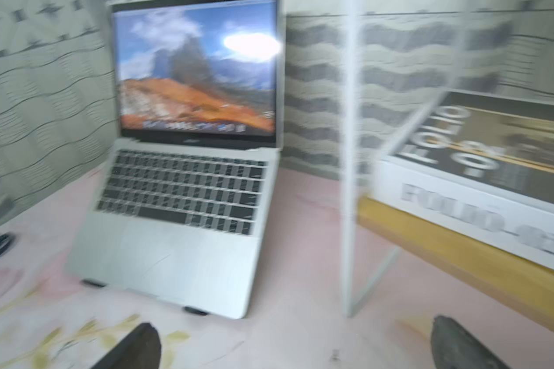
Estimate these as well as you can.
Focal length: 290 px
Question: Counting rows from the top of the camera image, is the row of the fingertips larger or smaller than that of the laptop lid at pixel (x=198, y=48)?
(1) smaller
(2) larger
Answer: 2

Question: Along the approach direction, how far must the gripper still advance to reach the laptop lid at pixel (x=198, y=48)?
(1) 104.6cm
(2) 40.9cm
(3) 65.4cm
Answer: 2

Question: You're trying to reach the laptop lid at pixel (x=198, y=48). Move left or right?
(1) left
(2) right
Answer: 1

